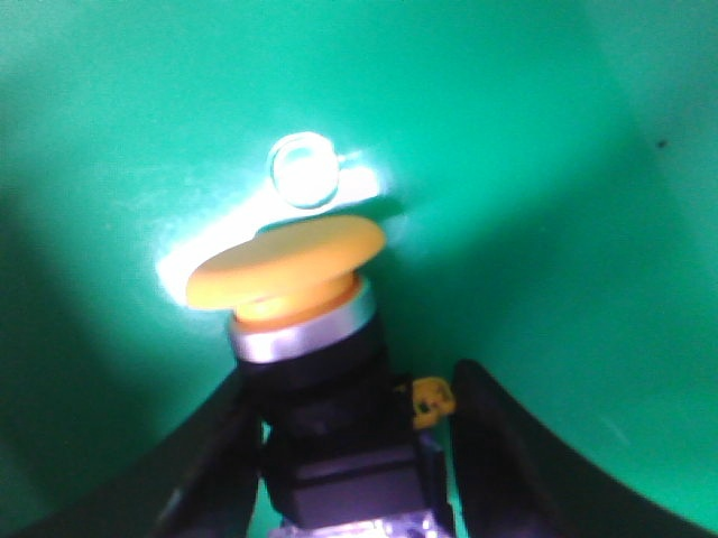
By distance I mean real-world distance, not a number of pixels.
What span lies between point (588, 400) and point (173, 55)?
12.4 cm

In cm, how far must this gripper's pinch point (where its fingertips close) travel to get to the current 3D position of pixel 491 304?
3.8

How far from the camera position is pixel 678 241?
0.123 metres

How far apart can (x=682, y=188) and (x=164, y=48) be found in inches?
4.61

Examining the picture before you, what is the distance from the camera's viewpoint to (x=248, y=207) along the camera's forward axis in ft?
0.423

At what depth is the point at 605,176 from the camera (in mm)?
121

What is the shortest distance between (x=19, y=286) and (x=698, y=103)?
159mm

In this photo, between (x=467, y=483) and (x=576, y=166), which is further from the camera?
(x=576, y=166)

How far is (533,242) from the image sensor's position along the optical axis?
0.411 feet

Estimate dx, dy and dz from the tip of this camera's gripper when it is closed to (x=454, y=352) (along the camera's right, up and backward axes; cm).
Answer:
(2.1, 0.9, -1.6)

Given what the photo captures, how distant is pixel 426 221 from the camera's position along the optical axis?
0.126 meters

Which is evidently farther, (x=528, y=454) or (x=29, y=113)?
(x=29, y=113)

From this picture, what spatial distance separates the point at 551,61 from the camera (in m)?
0.117

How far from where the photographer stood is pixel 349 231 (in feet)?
0.361

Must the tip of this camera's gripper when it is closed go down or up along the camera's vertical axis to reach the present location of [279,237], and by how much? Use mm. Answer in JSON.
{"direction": "up", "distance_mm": 36}

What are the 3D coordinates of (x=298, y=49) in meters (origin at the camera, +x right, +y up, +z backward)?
(-0.012, 0.045, -0.121)

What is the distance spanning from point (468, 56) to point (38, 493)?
154 millimetres

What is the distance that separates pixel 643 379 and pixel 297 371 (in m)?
0.083

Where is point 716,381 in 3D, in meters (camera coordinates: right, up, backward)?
(0.083, -0.029, -0.129)

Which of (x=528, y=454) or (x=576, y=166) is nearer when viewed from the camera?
(x=528, y=454)

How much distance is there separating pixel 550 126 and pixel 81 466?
0.471ft

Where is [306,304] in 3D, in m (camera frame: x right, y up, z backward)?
(-0.009, -0.009, -0.104)

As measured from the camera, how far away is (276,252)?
4.21 inches

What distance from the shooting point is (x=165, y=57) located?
123 mm

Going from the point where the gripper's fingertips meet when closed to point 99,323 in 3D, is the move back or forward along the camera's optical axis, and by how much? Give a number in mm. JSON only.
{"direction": "forward", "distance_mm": 21}
